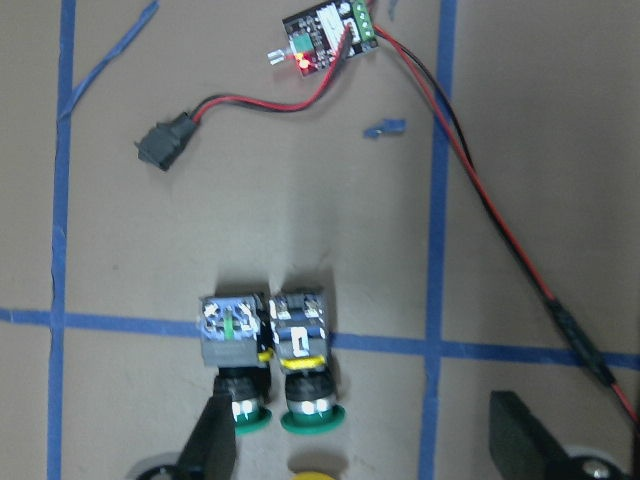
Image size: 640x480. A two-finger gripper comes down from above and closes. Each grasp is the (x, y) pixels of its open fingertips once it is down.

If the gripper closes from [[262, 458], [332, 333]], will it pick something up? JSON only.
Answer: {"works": false, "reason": "finger_hits_object"}

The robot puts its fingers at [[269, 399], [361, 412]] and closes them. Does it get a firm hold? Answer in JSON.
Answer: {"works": true}

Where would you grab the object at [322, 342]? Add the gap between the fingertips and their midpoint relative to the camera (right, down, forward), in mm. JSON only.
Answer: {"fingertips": [[272, 417], [340, 288]], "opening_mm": 90, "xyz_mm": [-10, 68, 282]}

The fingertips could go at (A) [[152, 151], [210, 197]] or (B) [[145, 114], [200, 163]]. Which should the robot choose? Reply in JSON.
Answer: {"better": "B", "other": "finger_hits_object"}

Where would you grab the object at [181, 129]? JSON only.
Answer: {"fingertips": [[147, 117], [198, 159]]}

